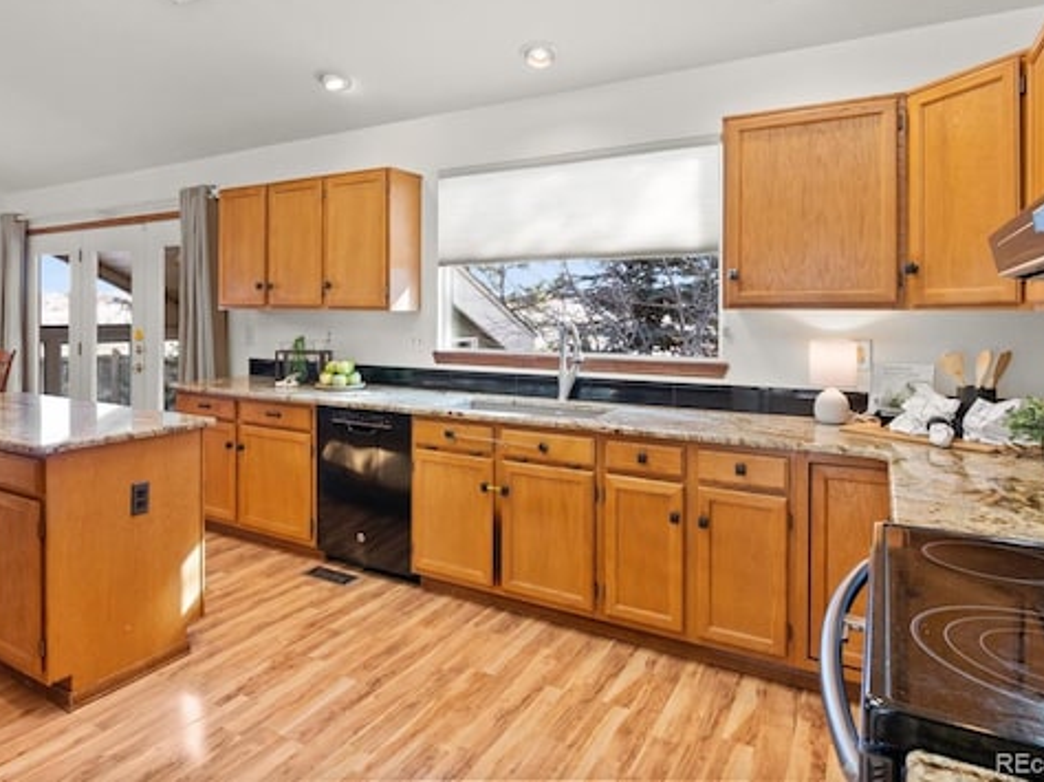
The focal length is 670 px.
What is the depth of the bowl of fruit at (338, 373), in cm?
400.0
